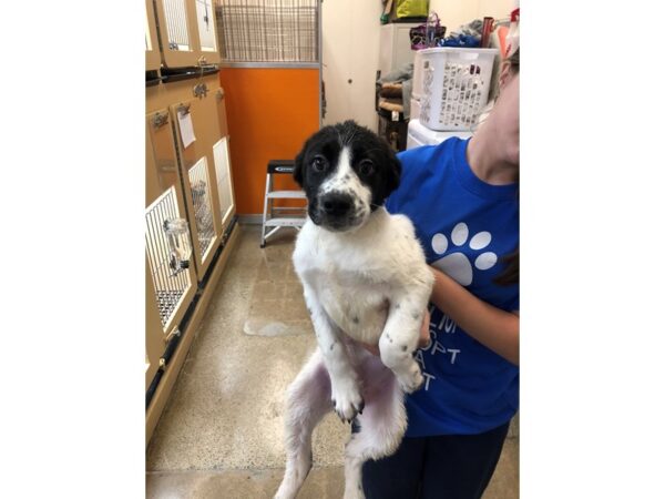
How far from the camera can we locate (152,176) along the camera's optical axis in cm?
184

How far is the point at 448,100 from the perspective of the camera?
2.24 m

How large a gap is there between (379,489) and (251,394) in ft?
3.73

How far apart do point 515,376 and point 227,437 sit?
4.62 feet

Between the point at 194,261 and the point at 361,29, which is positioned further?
the point at 361,29

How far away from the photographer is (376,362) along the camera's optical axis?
122 cm

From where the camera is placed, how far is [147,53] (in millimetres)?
1821

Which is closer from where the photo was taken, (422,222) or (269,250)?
(422,222)

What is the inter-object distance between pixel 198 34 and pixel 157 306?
189 centimetres

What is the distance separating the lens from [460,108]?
225 cm

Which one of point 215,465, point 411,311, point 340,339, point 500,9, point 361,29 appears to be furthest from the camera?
point 361,29

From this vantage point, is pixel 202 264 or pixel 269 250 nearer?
pixel 202 264

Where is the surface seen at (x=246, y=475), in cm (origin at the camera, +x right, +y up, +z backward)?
(-37, -96, -175)

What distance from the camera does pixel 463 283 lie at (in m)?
0.99

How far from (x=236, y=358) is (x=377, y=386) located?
140cm

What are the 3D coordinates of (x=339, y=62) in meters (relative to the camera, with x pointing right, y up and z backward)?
(0.09, 2.41, -5.30)

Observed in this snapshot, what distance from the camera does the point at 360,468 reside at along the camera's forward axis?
113 centimetres

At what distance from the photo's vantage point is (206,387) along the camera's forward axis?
7.19 feet

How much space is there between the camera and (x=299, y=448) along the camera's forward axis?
1.22 meters

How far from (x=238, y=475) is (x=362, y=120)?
4725mm

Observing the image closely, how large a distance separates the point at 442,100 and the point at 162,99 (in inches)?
58.1

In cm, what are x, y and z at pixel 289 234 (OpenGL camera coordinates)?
(-41, 15, -399)

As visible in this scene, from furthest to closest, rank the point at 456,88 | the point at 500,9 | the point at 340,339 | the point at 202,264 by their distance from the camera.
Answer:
the point at 500,9
the point at 202,264
the point at 456,88
the point at 340,339
